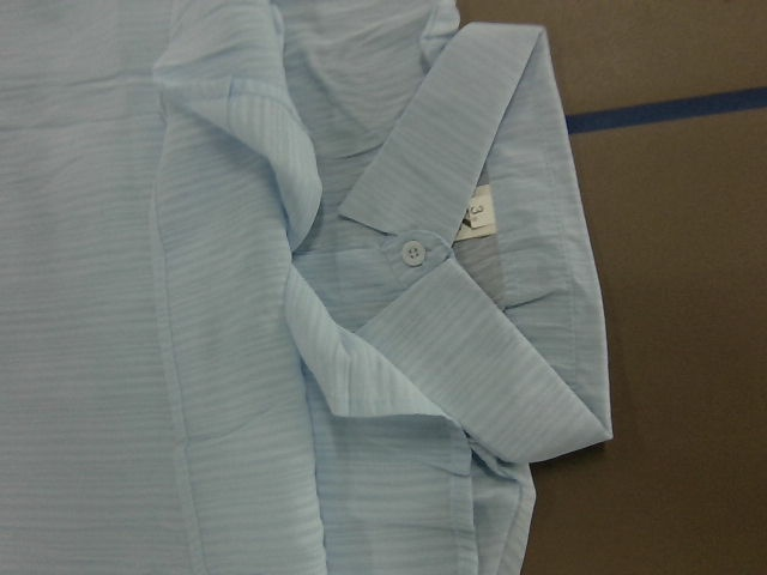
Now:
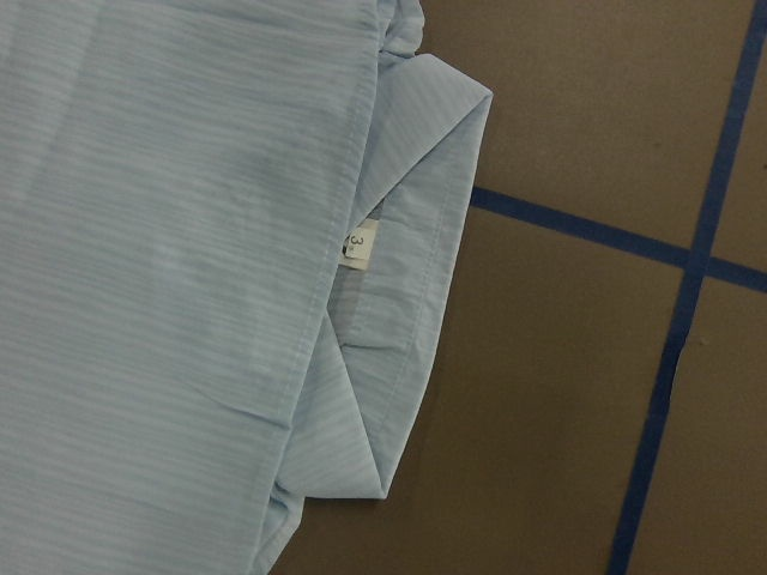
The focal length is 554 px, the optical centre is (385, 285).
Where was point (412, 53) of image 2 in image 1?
[456, 28]
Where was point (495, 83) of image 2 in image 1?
[542, 18]
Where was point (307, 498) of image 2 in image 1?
[532, 465]
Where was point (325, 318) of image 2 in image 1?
[476, 290]
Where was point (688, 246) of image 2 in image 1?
out of view
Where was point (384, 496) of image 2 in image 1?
[610, 436]
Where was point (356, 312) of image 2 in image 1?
[504, 273]
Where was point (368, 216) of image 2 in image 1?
[478, 184]
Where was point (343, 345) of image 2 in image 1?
[505, 309]
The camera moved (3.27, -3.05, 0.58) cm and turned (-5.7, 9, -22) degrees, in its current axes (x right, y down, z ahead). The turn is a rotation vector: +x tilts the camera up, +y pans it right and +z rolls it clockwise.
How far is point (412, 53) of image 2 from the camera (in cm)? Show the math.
Match in image 1: (456, 28)
Lens distortion: small
With the camera's turn undone = (456, 28) rotated by (5.7, -9, 22) degrees = (476, -4)
Disparity in x = 476 − 412 = 64 px
Pixels from centre = 476 − 385 = 91 px
Depth = (focal length × move right − pixels from centre × move ahead) / disparity = (554 × 3.27 − 91 × 0.58) / 64 = (1811.58 − 52.78) / 64 = 1758.8 / 64 = 27.5 cm
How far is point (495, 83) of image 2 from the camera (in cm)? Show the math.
Match in image 1: (542, 18)
Lens distortion: small
With the camera's turn undone = (542, 18) rotated by (5.7, -9, 22) degrees = (556, 26)
Disparity in x = 556 − 495 = 61 px
Pixels from centre = 556 − 385 = 171 px
Depth = (focal length × move right − pixels from centre × move ahead) / disparity = (554 × 3.27 − 171 × 0.58) / 61 = (1811.58 − 99.18) / 61 = 1712.4 / 61 = 28.1 cm
